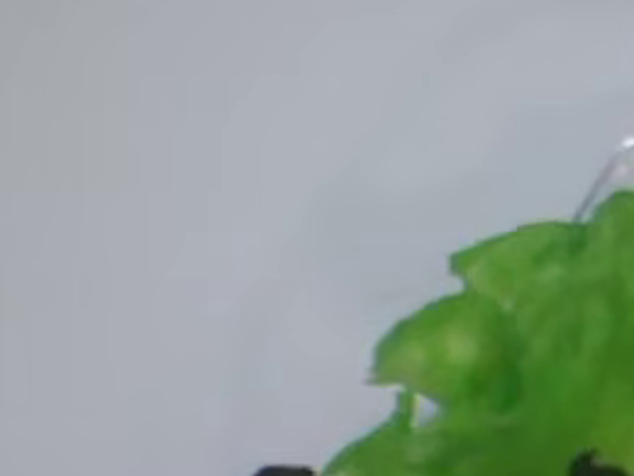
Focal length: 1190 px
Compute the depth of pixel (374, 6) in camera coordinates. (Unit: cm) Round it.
30 centimeters
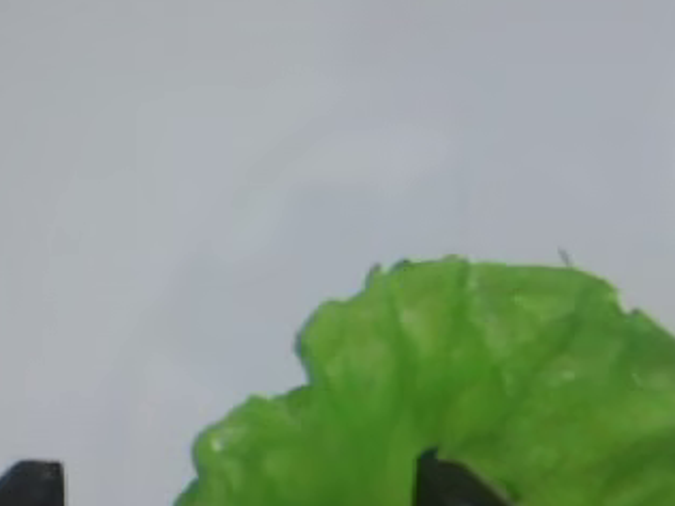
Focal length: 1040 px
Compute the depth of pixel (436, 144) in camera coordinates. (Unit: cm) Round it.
29 centimeters
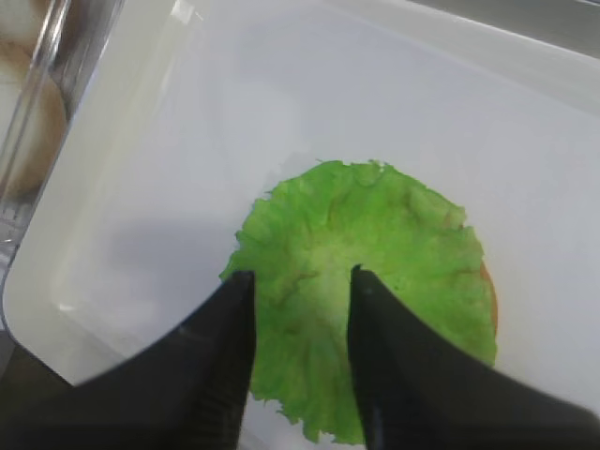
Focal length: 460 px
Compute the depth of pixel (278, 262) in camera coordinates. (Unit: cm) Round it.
21 centimeters
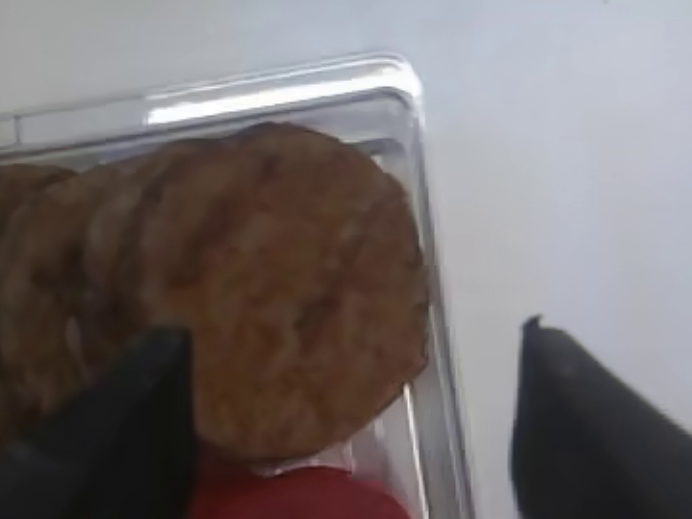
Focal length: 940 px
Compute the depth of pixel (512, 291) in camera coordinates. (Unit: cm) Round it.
29 centimeters
